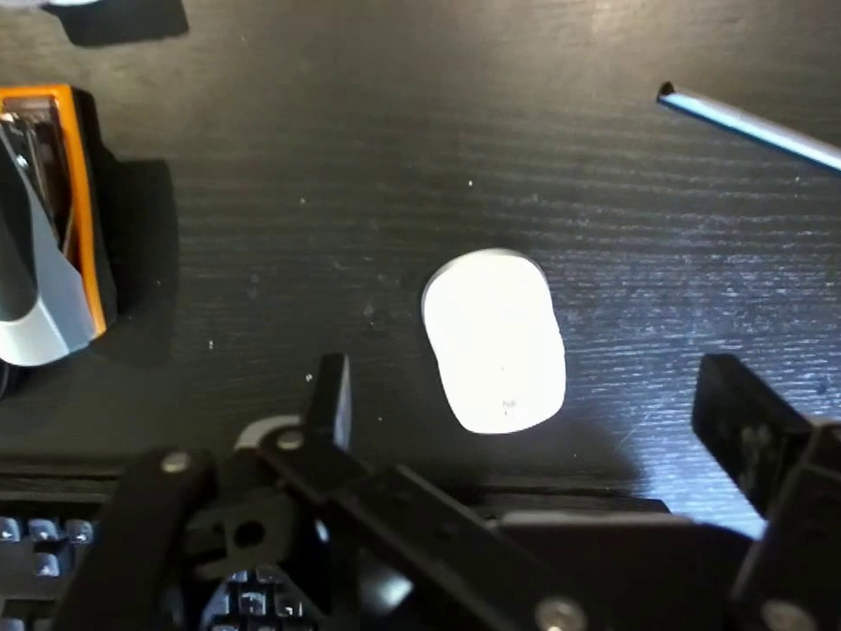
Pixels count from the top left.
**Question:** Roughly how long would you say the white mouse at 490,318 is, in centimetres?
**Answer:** approximately 9.3 centimetres

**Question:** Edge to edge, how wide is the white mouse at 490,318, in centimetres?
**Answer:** approximately 6.1 centimetres

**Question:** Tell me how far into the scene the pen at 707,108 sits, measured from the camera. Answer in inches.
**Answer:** approximately 11.6 inches

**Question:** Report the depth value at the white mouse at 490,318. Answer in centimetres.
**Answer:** approximately 30.4 centimetres

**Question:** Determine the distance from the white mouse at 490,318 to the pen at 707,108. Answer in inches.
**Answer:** approximately 5.4 inches

